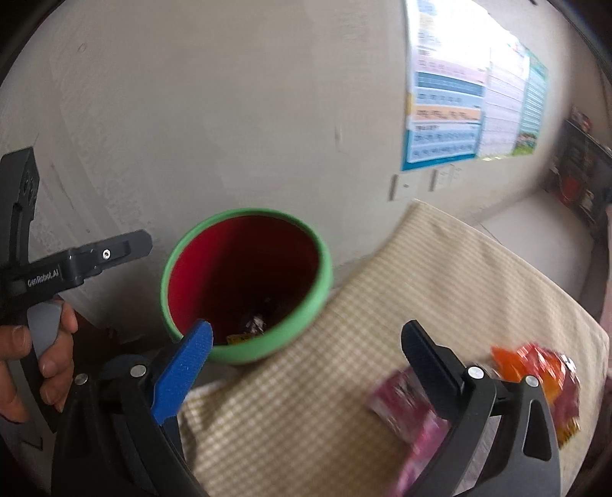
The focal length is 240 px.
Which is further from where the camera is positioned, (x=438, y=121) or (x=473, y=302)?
(x=438, y=121)

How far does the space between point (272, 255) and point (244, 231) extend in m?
0.069

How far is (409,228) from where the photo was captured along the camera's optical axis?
348mm

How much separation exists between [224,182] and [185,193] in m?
0.084

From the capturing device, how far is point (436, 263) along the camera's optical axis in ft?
0.981

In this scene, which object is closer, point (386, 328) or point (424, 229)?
point (386, 328)

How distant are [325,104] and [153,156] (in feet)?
1.127

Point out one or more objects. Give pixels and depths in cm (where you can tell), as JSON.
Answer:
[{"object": "orange-red packet", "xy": [536, 367]}, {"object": "pink packet", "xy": [402, 405], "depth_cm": 17.6}]

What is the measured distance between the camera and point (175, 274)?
0.318 metres

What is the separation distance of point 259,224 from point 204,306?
0.593ft

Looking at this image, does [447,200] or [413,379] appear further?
[447,200]

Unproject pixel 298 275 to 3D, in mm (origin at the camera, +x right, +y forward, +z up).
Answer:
(-13, 418, -32)

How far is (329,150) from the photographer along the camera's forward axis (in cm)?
47.2

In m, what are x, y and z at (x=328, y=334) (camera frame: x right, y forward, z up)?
(0.024, 0.250, -0.085)

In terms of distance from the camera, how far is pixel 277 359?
23.6 centimetres

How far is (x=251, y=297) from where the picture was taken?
495 mm

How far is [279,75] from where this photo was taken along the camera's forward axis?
32.2 centimetres

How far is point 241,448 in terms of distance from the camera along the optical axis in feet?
0.561
